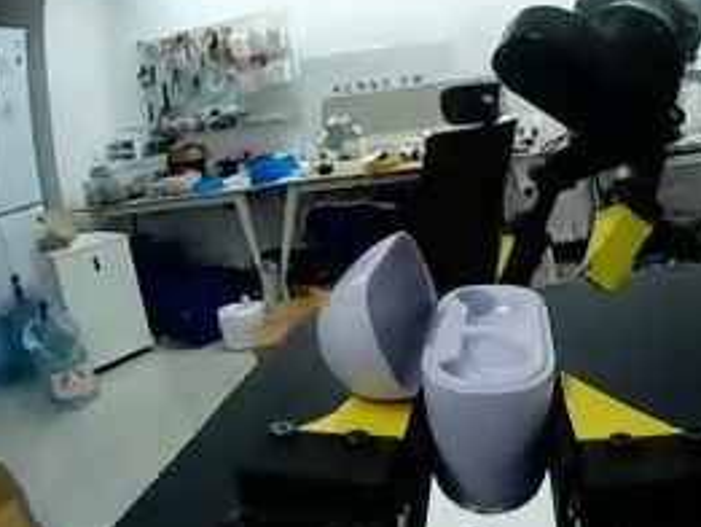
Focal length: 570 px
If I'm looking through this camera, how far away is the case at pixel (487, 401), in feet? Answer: 0.3 ft
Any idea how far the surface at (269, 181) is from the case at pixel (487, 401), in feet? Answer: 9.3 ft
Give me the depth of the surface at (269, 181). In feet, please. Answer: 9.4 ft
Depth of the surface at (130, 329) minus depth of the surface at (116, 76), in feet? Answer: -2.8 ft
